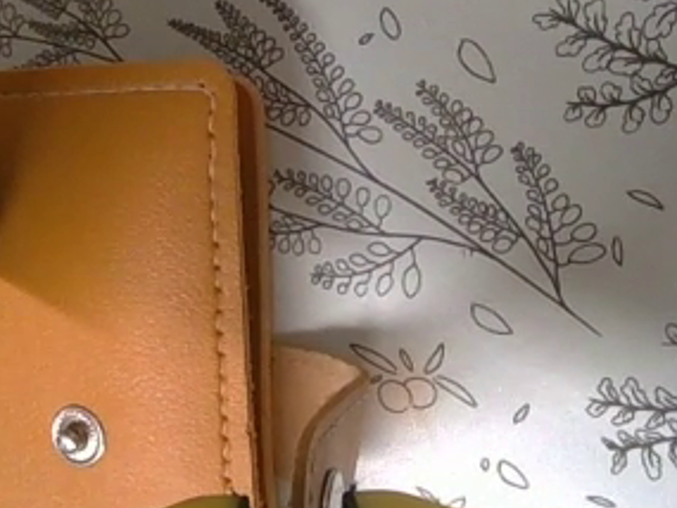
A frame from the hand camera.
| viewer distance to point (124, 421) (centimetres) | 13 |
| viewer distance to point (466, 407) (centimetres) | 14 |
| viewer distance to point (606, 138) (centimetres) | 13 |
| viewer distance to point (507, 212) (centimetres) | 13 |
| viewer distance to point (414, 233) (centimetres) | 14 |
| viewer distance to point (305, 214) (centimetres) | 14 |
